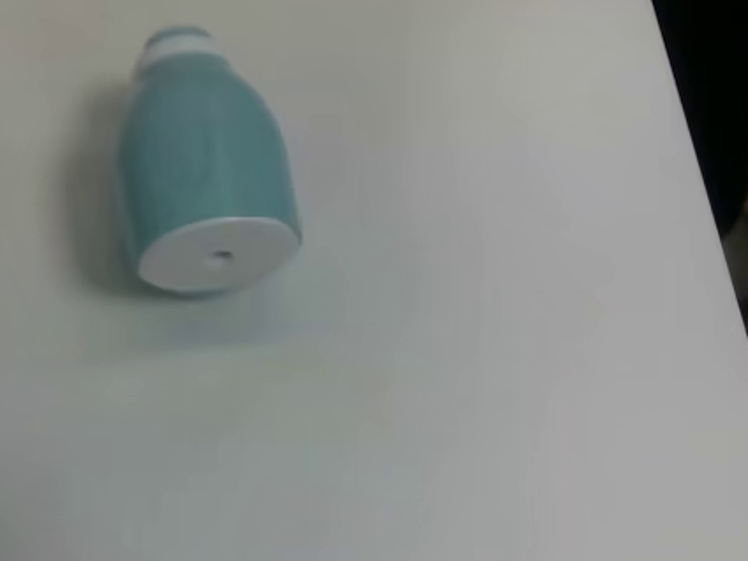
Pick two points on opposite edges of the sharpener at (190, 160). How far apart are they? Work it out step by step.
Real size ≈ 5.9 cm
Edge pixels: (117, 174), (284, 144)
Apparent size = √((284 − 117)² + (174 − 144)²) = 170 px
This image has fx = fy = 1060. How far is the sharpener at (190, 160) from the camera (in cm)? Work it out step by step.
Distance = focal length × real size ÷ apparent size = 1060 × 5.9 ÷ 170 = 36.8 cm
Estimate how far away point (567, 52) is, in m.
0.477
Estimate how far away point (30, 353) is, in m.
0.420
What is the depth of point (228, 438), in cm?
41.7
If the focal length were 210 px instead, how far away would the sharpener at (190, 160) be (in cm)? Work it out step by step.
Distance = focal length × real size ÷ apparent size = 210 × 5.9 ÷ 170 = 7.3 cm
